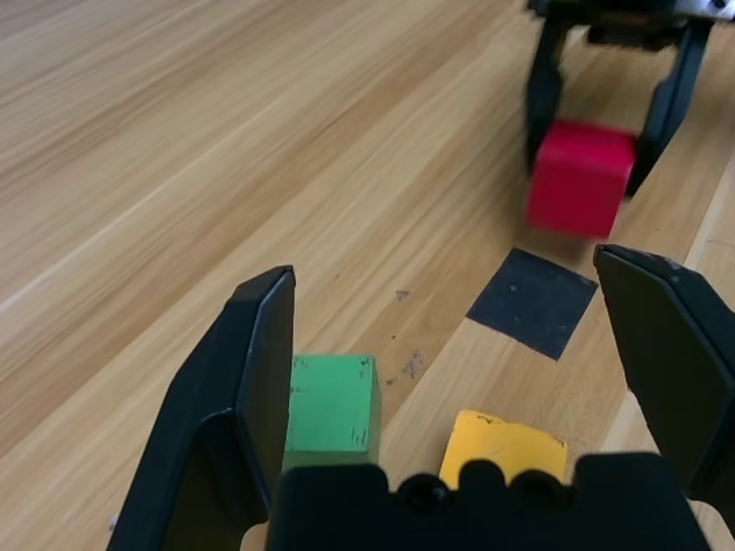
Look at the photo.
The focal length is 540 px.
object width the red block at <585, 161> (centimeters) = 4.0
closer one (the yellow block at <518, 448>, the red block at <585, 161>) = yellow block
